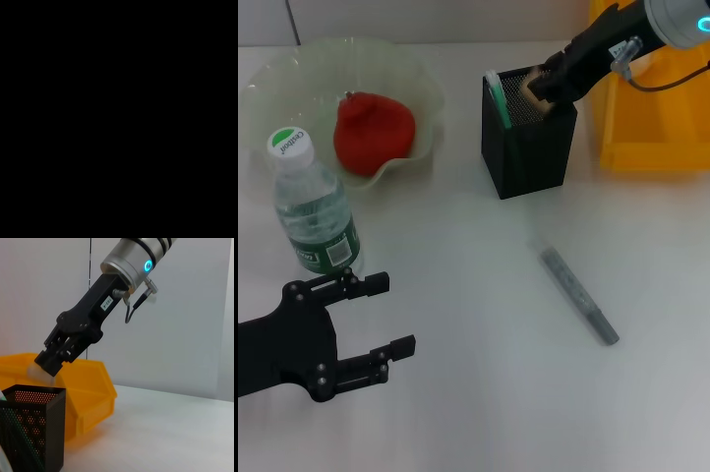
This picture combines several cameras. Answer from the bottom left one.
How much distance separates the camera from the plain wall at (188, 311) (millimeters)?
roughly 818 millimeters
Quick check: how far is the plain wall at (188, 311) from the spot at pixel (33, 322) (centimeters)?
roughly 41.2 centimeters
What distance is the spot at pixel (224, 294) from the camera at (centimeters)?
roughly 78.9 centimeters
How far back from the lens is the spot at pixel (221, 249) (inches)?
roughly 30.5 inches
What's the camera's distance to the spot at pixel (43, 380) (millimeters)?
roughly 446 millimeters
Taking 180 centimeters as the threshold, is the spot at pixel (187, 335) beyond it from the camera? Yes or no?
no
